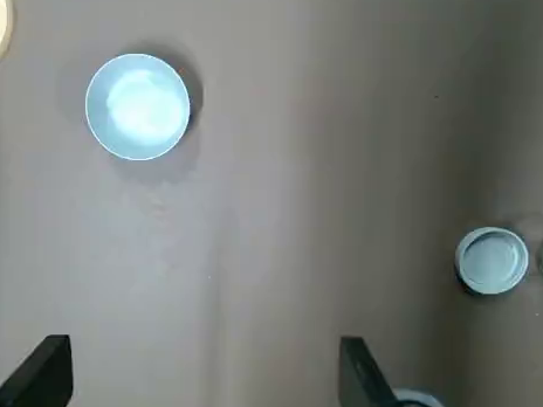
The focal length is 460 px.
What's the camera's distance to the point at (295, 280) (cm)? Its depth is about 59.9 cm.
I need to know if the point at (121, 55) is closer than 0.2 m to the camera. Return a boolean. False
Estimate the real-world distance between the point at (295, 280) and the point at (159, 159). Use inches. Best guess: 9.2 in.
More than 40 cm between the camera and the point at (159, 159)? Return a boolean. True
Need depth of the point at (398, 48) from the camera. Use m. It's 0.551 m away.
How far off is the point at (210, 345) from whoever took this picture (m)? Estimated at 0.609 m.
